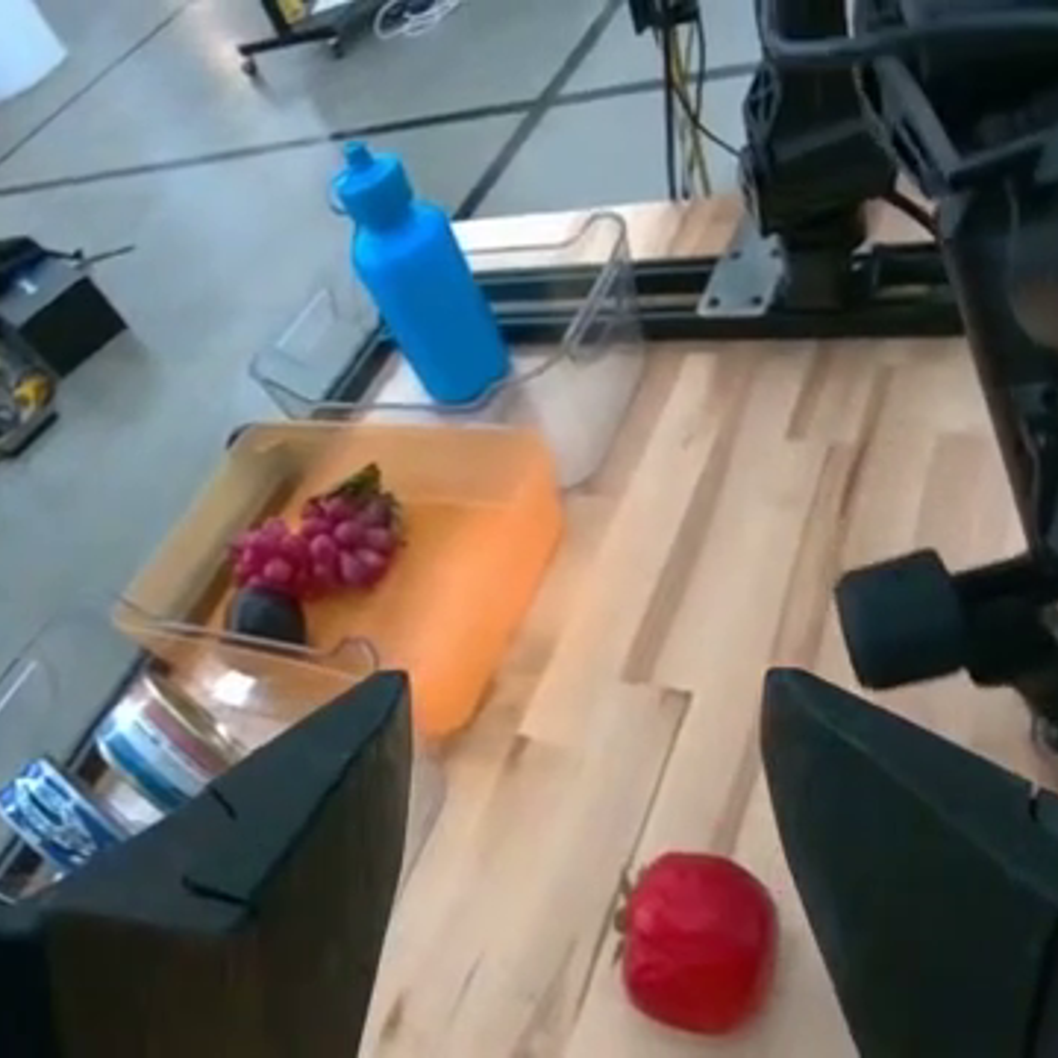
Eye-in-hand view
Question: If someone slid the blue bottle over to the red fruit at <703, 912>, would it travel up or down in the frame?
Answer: down

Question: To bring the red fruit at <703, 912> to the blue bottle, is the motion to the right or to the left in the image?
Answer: left

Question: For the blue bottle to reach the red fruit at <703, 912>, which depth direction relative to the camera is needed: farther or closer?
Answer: closer

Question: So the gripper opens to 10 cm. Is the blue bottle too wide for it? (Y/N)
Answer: N

